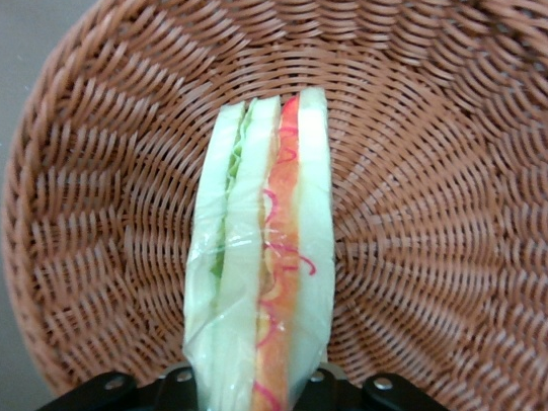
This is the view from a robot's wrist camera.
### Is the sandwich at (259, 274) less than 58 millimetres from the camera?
No.

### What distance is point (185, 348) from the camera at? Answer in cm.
~13.0 centimetres.

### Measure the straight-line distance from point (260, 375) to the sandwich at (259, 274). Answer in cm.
~3.3 centimetres.

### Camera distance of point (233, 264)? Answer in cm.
~14.0 centimetres.

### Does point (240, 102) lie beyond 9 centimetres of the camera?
Yes.

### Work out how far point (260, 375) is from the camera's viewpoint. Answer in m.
~0.118 metres.

